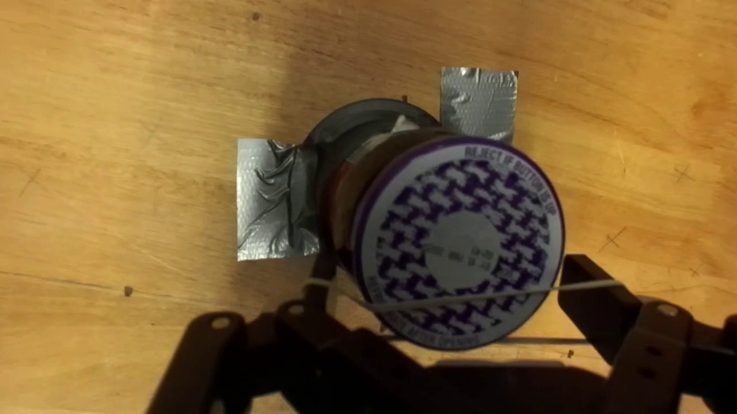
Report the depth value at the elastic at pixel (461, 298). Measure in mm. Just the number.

125

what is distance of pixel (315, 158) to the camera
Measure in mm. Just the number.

243

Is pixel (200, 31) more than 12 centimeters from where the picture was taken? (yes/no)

Yes

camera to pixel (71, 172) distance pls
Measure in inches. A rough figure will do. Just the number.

9

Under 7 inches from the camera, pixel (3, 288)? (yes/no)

No

